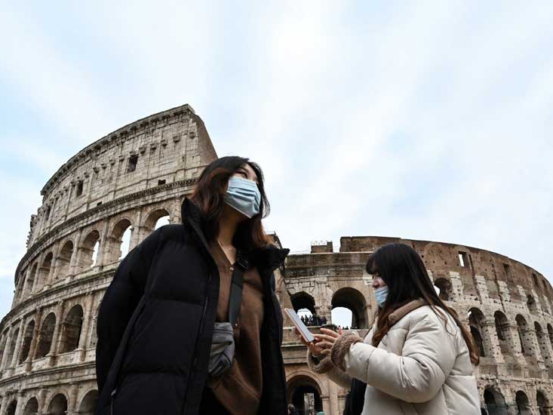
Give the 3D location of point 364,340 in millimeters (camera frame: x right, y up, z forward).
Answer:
(554, -836, 2453)

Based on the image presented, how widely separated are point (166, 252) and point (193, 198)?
46 centimetres

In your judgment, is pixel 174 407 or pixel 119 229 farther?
pixel 119 229

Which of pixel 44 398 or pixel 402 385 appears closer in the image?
pixel 402 385

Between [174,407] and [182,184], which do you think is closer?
[174,407]

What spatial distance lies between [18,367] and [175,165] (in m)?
12.0

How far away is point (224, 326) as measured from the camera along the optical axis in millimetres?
1742

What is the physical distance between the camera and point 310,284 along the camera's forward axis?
17846 mm

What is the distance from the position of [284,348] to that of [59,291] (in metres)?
11.1

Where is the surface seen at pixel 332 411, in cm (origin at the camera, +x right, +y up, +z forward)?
(192, -701, 1340)

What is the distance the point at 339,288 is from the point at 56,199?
18.3 metres

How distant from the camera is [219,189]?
221 centimetres

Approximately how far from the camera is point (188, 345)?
1.57m

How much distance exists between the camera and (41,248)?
22.1m

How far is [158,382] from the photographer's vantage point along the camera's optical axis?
1.46 m

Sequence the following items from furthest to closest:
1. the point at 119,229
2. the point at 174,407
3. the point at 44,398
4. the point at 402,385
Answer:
the point at 119,229, the point at 44,398, the point at 402,385, the point at 174,407

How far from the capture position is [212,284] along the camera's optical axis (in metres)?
1.78

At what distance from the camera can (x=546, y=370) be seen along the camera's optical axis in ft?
66.4

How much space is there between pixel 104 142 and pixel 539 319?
1059 inches

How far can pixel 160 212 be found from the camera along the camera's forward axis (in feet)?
59.4

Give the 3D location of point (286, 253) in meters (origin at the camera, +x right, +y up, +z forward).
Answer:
(0.06, -0.28, 2.36)

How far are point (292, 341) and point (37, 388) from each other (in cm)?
1116

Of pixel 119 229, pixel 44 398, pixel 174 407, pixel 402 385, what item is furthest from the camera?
pixel 119 229
